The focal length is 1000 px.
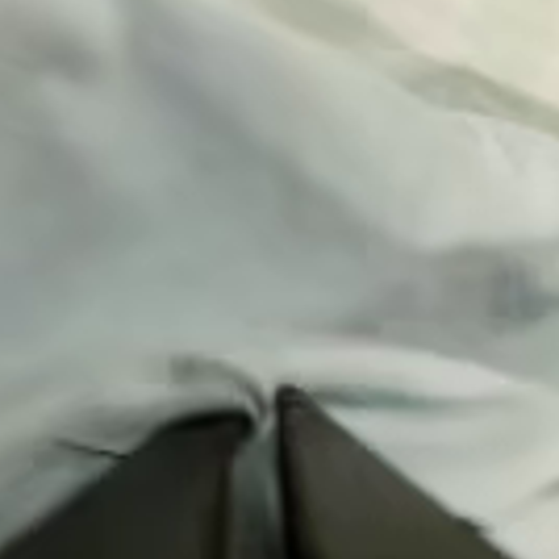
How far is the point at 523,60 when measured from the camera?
0.318m

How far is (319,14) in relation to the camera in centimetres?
26.6

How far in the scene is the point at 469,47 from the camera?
303 mm

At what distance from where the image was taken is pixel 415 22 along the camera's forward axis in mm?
288
